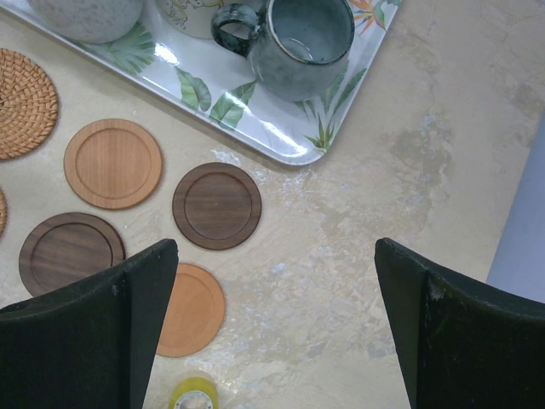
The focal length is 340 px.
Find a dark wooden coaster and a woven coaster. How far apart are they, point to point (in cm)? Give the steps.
Dark wooden coaster: at (216, 204), depth ≈ 34.2 cm
Woven coaster: at (29, 106), depth ≈ 31.3 cm
Gap in the image plane ≈ 19.6 cm
Depth gap = 34.2 - 31.3 = 2.9 cm
Distance = √(gap in the image plane² + depth gap²) = √(19.6² + 2.9²) = 19.8 cm
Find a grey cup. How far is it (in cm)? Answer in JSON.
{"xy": [284, 25], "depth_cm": 34.5}
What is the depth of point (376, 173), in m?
0.39
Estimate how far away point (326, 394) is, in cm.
35.6
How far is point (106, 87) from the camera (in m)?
0.33
